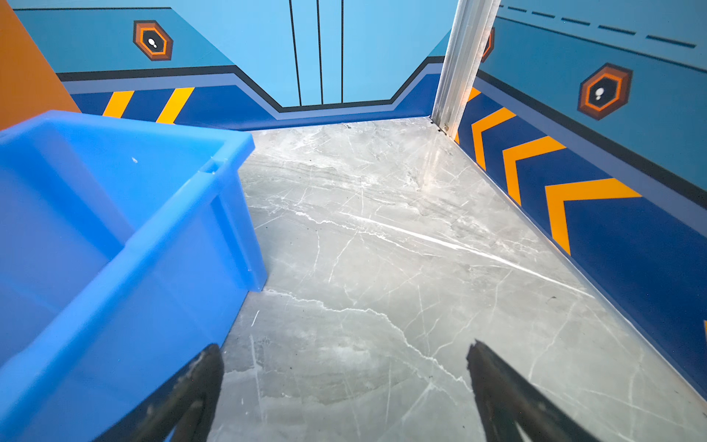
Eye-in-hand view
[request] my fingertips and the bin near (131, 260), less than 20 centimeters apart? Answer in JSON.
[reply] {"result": true}
